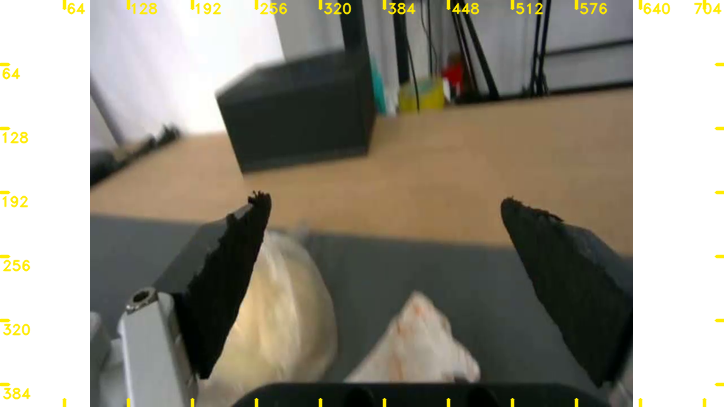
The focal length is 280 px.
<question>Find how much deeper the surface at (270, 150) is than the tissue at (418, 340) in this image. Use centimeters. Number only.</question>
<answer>25.6</answer>
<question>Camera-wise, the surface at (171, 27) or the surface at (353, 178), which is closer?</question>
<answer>surface at (353, 178)</answer>
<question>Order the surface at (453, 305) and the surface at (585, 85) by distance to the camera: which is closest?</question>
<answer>surface at (453, 305)</answer>
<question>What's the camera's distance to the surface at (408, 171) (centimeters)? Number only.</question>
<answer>34.3</answer>
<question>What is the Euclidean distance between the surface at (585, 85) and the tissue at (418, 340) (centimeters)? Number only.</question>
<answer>282.0</answer>
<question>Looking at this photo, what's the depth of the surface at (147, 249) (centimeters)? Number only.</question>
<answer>34.2</answer>
